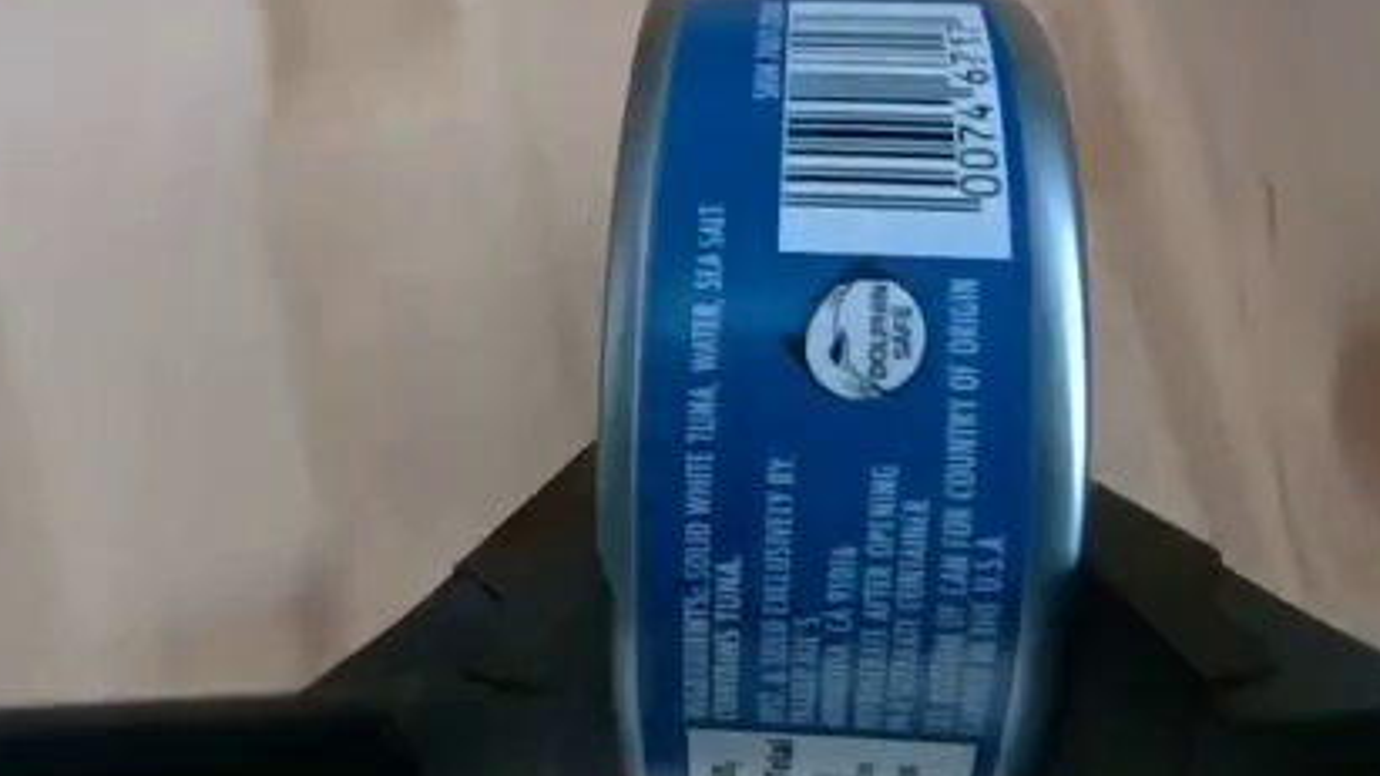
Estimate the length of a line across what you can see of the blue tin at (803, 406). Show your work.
True size ~ 3.4 cm
Edge pixels: (603, 399), (1086, 416)
Apparent size = sqrt((1086 - 603)**2 + (416 - 399)**2) = 483 px
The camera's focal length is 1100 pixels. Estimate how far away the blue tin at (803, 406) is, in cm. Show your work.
Depth = focal length * true size / apparent size = 1100 * 3.4 / 483 = 7.7 cm
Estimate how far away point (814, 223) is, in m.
0.079
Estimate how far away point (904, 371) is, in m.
0.076
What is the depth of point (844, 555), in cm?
7.6
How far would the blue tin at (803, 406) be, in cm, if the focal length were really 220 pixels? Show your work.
Depth = focal length * true size / apparent size = 220 * 3.4 / 483 = 1.5 cm
